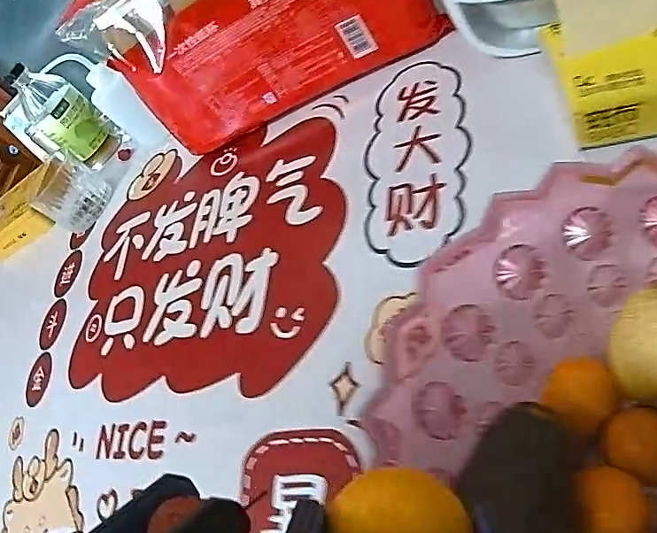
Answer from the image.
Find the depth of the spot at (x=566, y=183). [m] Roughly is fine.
0.26
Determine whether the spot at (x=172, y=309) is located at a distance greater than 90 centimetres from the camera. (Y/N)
N
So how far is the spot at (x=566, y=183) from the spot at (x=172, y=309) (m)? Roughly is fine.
0.34
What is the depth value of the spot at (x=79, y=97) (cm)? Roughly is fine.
66
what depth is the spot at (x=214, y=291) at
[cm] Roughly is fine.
45
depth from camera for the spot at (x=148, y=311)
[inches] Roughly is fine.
19
